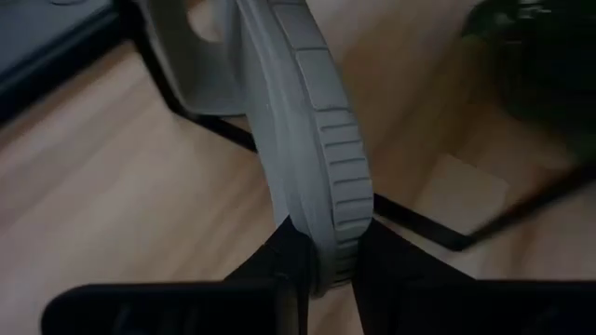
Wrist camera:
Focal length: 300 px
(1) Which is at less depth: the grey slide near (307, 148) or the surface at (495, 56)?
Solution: The grey slide near (307, 148).
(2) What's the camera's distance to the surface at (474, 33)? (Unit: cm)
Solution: 24.8 cm.
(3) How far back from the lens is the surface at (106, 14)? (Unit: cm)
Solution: 23.5 cm.
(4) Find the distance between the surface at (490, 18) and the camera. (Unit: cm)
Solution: 23.4 cm.
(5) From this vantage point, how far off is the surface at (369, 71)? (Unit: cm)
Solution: 22.9 cm.
